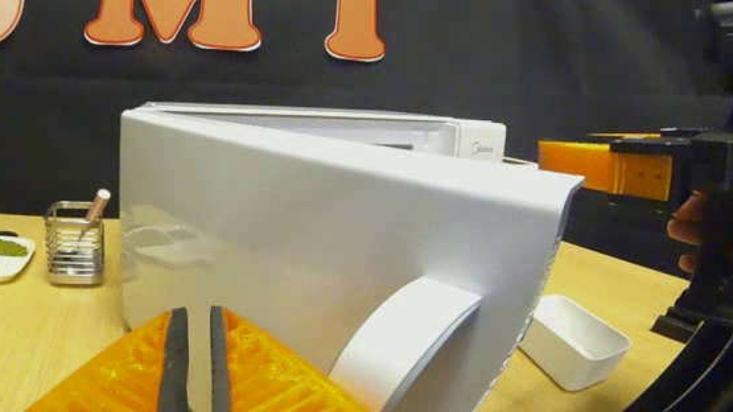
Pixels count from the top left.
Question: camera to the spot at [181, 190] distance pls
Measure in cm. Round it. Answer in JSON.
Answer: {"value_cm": 26}

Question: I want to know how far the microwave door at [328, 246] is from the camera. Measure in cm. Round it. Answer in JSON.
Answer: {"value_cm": 18}

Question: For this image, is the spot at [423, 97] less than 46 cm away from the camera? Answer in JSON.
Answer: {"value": false}

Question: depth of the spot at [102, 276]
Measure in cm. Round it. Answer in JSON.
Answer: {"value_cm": 48}

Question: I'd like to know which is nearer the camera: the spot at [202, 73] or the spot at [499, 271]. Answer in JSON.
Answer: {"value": "spot at [499, 271]"}

